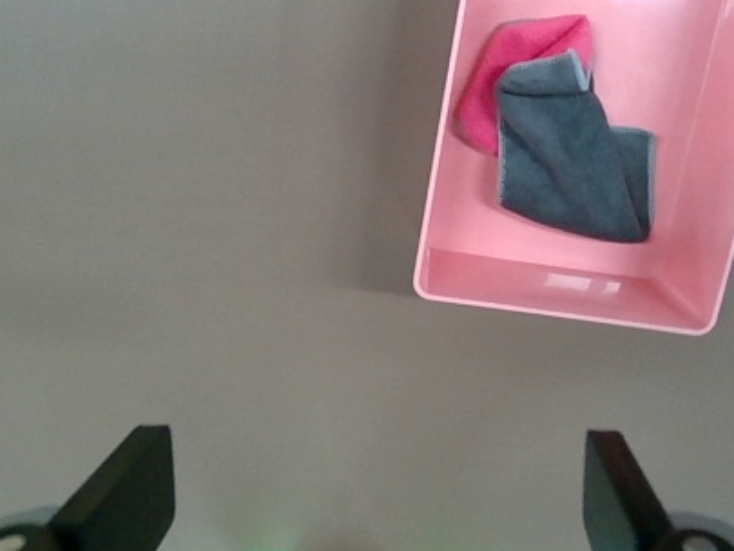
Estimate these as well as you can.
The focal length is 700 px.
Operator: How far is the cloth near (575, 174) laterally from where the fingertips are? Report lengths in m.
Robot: Around 0.134 m to the right.
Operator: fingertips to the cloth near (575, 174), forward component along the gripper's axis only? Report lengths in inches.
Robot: Still 16.7 in.
